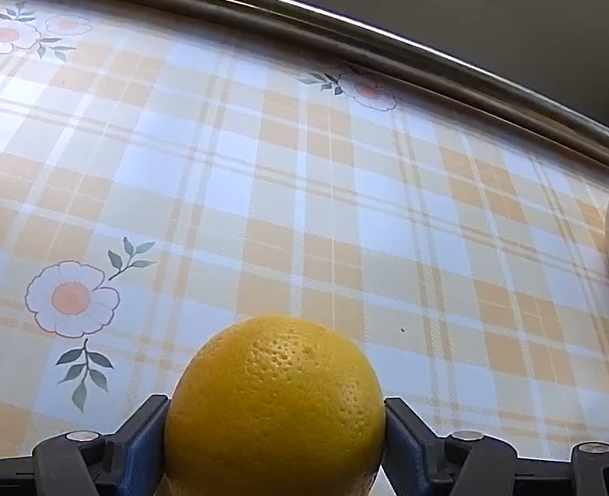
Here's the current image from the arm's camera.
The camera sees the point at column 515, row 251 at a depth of 28.6 cm.
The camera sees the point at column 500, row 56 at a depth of 138.3 cm.
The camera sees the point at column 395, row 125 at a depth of 33.0 cm.
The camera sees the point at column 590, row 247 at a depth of 32.0 cm.
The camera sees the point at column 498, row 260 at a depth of 27.6 cm.
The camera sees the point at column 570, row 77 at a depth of 140.3 cm.
